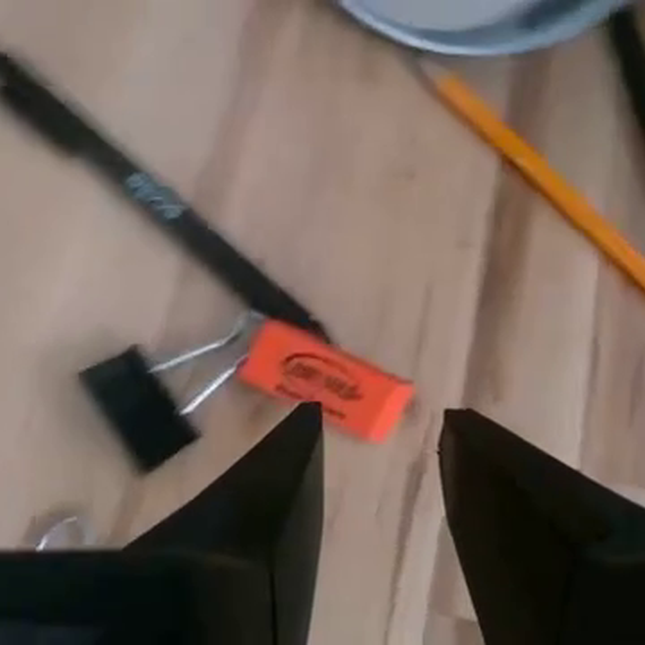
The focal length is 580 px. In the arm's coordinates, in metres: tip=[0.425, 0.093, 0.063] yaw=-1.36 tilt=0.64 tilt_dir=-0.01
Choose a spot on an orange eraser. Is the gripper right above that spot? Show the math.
Orange eraser: pixel (296, 368)
Spot straight below the gripper: (332, 443)
Error right in the picture ≈ -0.012 m
Error up in the picture ≈ 0.022 m
Picture right, in the arm's axes = (cos(yaw), sin(yaw)) = (cos(-1.36), sin(-1.36)) = (0.209, -0.978)
Picture up, in the arm's axes = (-sin(yaw), cos(yaw)) = (0.978, 0.209)
Move = error right * picture right + error up * picture up = -0.012 * (0.209, -0.978) + 0.022 * (0.978, 0.209) = (0.019, 0.016) m
Target = tip + move = (0.425, 0.093) + (0.019, 0.016) = (0.444, 0.109) m
Distance to move = sqrt(0.019^2 + 0.016^2) = 0.025 m
Lined up (within 0.02 m)? 0.025 >= 0.02, so no
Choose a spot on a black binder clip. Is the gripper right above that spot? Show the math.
Black binder clip: pixel (133, 400)
Spot straight below the gripper: (332, 443)
Error right in the picture ≈ -0.057 m
Error up in the picture ≈ 0.011 m
Picture right, in the arm's axes = (cos(yaw), sin(yaw)) = (cos(-1.36), sin(-1.36)) = (0.209, -0.978)
Picture up, in the arm's axes = (-sin(yaw), cos(yaw)) = (0.978, 0.209)
Move = error right * picture right + error up * picture up = -0.057 * (0.209, -0.978) + 0.011 * (0.978, 0.209) = (-0.001, 0.058) m
Target = tip + move = (0.425, 0.093) + (-0.001, 0.058) = (0.424, 0.151) m
Distance to move = sqrt((-0.001)^2 + 0.058^2) = 0.058 m
Lined up (within 0.02 m)? 0.058 >= 0.02, so no
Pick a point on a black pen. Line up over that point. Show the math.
Black pen: pixel (22, 92)
Spot straight below the gripper: (332, 443)
Error right in the picture ≈ -0.098 m
Error up in the picture ≈ 0.104 m
Picture right, in the arm's axes = (cos(yaw), sin(yaw)) = (cos(-1.36), sin(-1.36)) = (0.209, -0.978)
Picture up, in the arm's axes = (-sin(yaw), cos(yaw)) = (0.978, 0.209)
Move = error right * picture right + error up * picture up = -0.098 * (0.209, -0.978) + 0.104 * (0.978, 0.209) = (0.081, 0.118) m
Target = tip + move = (0.425, 0.093) + (0.081, 0.118) = (0.506, 0.211) m
Distance to move = sqrt(0.081^2 + 0.118^2) = 0.143 m
Lined up already (within 0.02 m)? 0.143 >= 0.02, so no
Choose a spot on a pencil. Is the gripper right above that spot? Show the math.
Pencil: pixel (455, 92)
Spot straight below the gripper: (332, 443)
Error right in the picture ≈ 0.043 m
Error up in the picture ≈ 0.124 m
Picture right, in the arm's axes = (cos(yaw), sin(yaw)) = (cos(-1.36), sin(-1.36)) = (0.209, -0.978)
Picture up, in the arm's axes = (-sin(yaw), cos(yaw)) = (0.978, 0.209)
Move = error right * picture right + error up * picture up = 0.043 * (0.209, -0.978) + 0.124 * (0.978, 0.209) = (0.130, -0.016) m
Target = tip + move = (0.425, 0.093) + (0.130, -0.016) = (0.555, 0.077) m
Distance to move = sqrt(0.130^2 + (-0.016)^2) = 0.131 m
Lined up (within 0.02 m)? 0.131 >= 0.02, so no
